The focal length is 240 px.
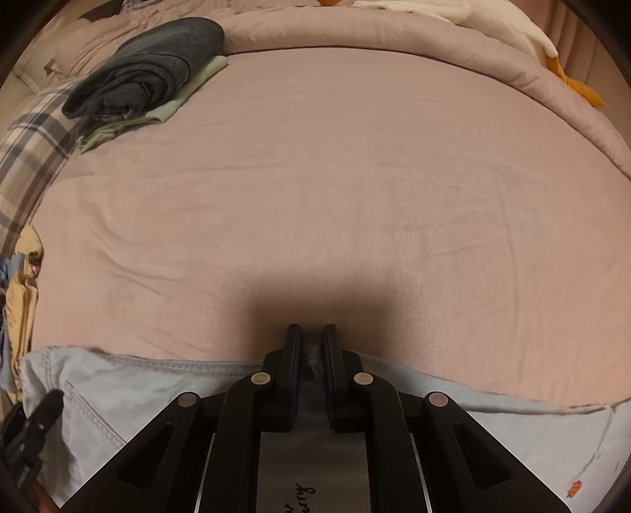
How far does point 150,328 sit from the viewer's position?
116mm

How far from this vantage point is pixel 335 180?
0.147 metres

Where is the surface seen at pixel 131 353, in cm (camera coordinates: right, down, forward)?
(-11.0, 5.1, 11.0)

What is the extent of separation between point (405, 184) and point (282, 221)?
0.269 feet

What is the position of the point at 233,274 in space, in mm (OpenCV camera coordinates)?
(-43, 3, 126)

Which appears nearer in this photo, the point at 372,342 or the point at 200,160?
the point at 372,342

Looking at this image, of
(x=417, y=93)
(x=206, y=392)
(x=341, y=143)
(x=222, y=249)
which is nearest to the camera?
(x=206, y=392)

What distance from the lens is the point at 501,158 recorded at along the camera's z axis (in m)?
0.153

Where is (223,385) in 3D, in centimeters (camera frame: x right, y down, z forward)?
(-4.3, 5.6, 10.2)

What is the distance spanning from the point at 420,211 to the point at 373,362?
90 millimetres

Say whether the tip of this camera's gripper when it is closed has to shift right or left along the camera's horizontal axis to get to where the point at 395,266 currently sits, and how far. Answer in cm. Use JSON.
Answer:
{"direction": "right", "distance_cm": 4.1}

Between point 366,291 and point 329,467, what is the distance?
0.288 feet

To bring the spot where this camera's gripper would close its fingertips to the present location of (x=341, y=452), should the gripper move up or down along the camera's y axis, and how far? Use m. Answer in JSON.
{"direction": "down", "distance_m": 0.044}

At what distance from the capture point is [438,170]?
0.482ft

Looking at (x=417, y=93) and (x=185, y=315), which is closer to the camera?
(x=185, y=315)

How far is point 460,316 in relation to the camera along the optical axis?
108 millimetres

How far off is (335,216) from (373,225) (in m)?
0.022

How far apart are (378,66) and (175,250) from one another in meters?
0.324

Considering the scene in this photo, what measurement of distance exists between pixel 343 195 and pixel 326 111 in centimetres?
10.3

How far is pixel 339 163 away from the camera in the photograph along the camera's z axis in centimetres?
15.3

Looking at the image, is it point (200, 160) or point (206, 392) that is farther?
point (200, 160)

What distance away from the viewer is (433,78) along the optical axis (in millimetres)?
217

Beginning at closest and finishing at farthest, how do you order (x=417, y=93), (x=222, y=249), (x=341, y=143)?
(x=222, y=249)
(x=341, y=143)
(x=417, y=93)

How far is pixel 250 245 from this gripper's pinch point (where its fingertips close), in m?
0.062

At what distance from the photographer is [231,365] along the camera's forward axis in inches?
4.23

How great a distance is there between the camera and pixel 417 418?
0.063 meters

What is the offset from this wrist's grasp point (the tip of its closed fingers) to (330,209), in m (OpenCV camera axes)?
(0.009, -0.071, 0.009)
